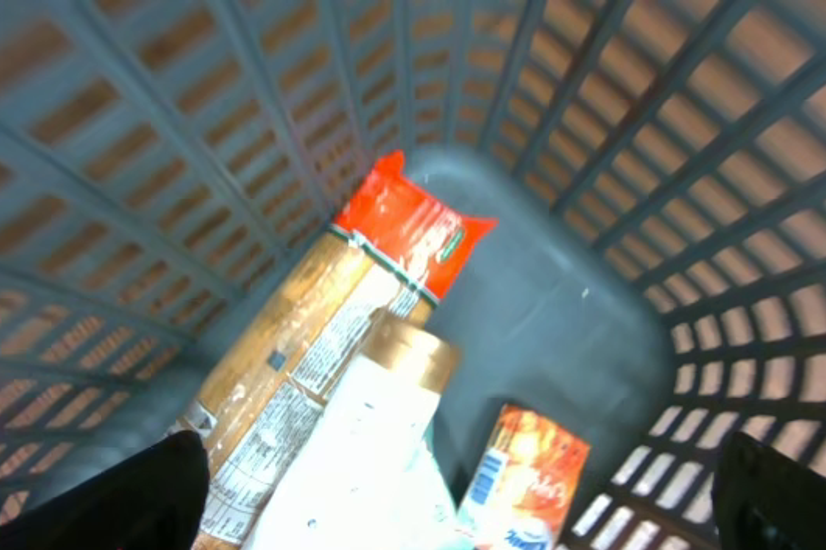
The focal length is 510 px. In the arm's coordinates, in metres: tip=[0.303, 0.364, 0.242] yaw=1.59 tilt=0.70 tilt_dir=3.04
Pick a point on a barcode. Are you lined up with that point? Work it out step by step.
Barcode: pixel (489, 471)
Where the gripper would land if lowered straight down: (418, 426)
Gap right in the image ≈ 0.040 m
Gap up in the image ≈ -0.025 m
Image right, in the arm's axes = (cos(yaw), sin(yaw)) = (cos(1.59), sin(1.59)) = (-0.019, 1.000)
Image up, in the arm's axes = (-sin(yaw), cos(yaw)) = (-1.000, -0.019)
Move = gap right × image right + gap up × image up = 0.040 × (-0.019, 1.000) + (-0.025) × (-1.000, -0.019) = (0.024, 0.040) m
Goal = tip + move = (0.303, 0.364) + (0.024, 0.040) = (0.327, 0.404) m
Length of the move = √(0.024² + 0.040²) = 0.047 m
Lined up (within 0.02 m)? 0.047 ≥ 0.02, so no
